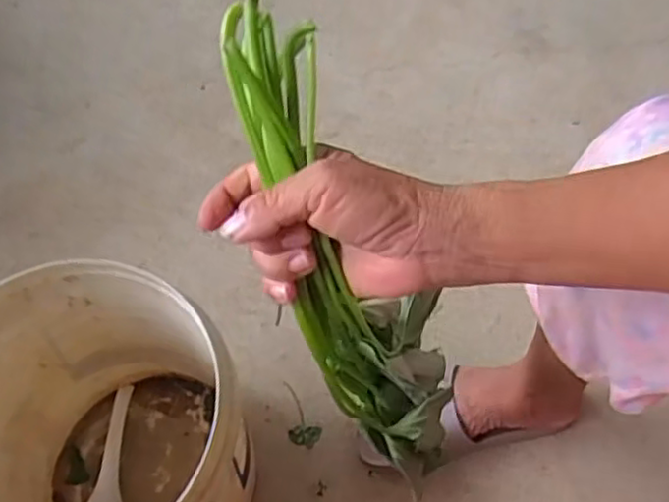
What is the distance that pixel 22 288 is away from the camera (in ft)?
1.934

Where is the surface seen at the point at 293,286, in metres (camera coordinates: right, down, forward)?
(-0.021, 0.018, 0.352)

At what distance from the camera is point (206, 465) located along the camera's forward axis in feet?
1.658

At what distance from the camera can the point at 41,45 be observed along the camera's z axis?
3.521 feet

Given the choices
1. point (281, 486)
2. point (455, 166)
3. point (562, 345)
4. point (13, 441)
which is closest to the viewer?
point (562, 345)

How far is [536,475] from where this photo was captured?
724mm

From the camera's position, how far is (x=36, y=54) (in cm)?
106.6

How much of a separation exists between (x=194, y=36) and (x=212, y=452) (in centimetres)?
72.2

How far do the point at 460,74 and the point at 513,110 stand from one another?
0.295 ft

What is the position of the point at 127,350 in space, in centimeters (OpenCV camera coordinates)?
(-22.0, 10.6, 73.3)

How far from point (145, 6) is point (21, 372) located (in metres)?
0.665

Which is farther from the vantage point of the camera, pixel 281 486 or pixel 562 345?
pixel 281 486

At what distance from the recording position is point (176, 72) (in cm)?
102.3

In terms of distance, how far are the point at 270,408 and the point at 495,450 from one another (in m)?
0.252

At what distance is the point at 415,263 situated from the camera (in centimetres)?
32.4

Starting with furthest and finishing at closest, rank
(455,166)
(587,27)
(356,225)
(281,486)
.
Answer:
(587,27), (455,166), (281,486), (356,225)

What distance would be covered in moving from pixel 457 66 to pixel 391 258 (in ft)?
2.367

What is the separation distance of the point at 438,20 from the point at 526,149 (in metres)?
0.253

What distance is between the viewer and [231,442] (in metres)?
0.525

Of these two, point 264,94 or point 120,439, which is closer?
point 264,94

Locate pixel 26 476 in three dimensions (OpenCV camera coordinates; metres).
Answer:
(-0.313, 0.230, 0.696)

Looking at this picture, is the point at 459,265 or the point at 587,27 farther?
the point at 587,27

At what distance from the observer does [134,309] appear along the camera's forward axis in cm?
65.9
